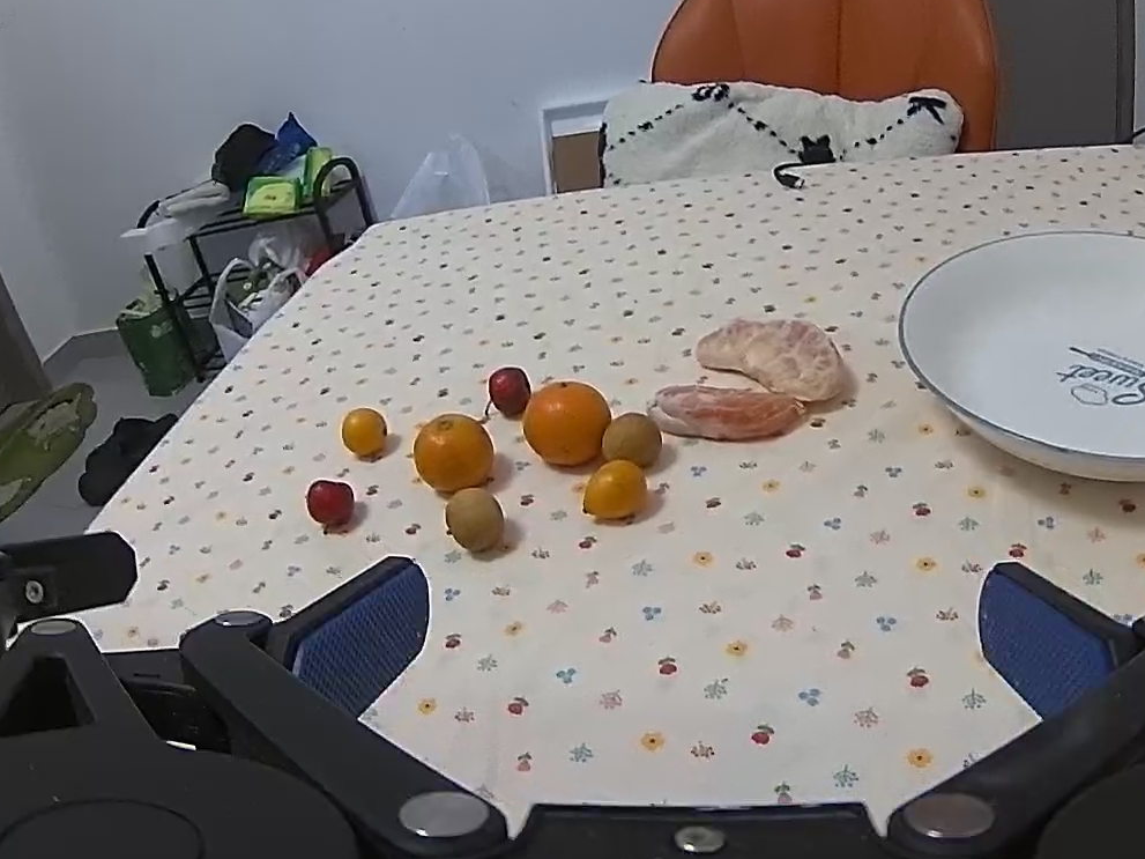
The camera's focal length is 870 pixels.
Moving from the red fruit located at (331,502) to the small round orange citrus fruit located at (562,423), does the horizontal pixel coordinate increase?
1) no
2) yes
2) yes
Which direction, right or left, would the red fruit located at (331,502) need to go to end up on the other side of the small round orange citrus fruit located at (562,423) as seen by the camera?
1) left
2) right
2) right
